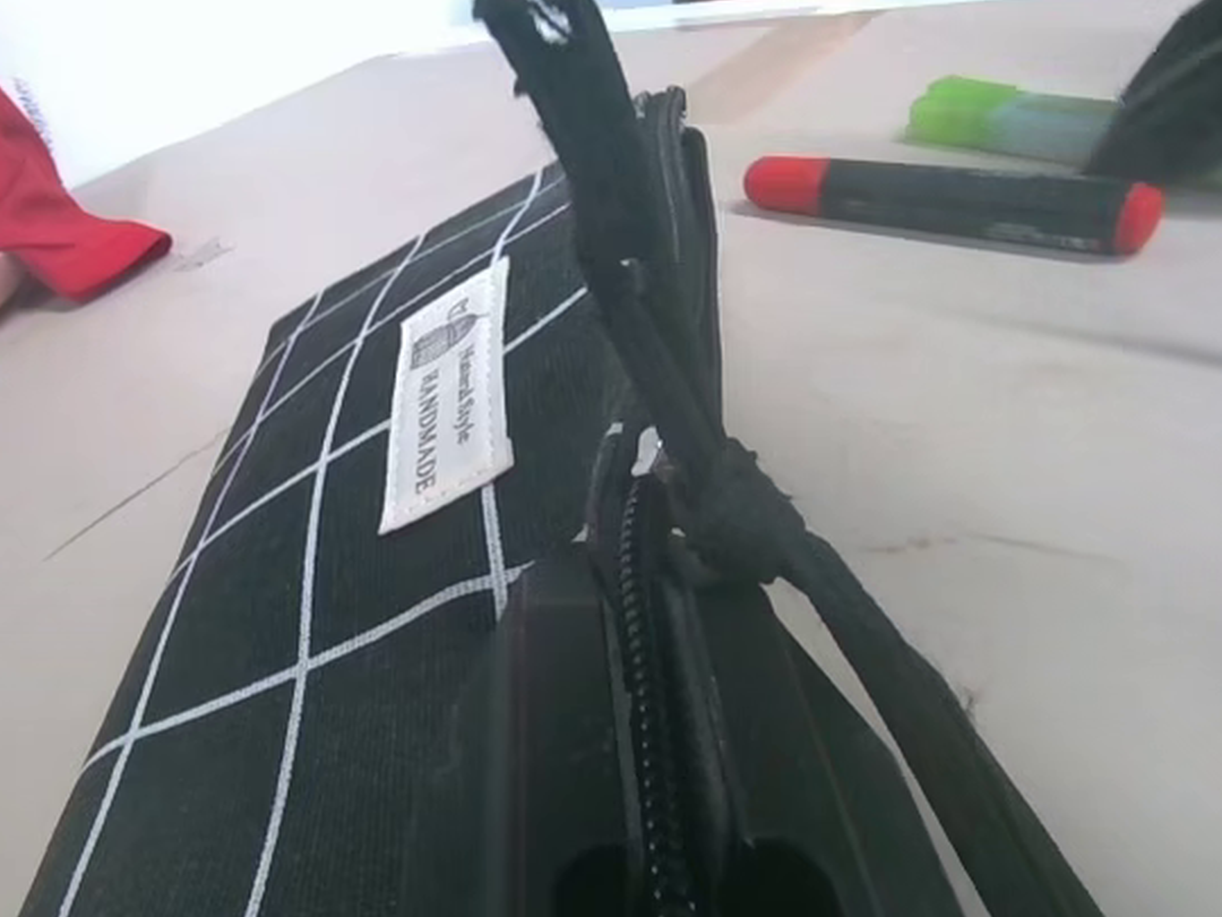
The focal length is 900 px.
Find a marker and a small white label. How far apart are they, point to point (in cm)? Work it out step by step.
Marker: at (1091, 216), depth ~ 23.5 cm
Small white label: at (446, 408), depth ~ 15.9 cm
Difference across the image ~ 17.4 cm
Depth difference = 23.5 - 15.9 = 7.6 cm
Straight-line distance = sqrt(difference across the image**2 + depth difference**2) = sqrt(17.4**2 + 7.6**2) = 19.0 cm
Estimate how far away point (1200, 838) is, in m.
0.112
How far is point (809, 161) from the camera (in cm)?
29.6
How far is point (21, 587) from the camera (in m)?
0.218
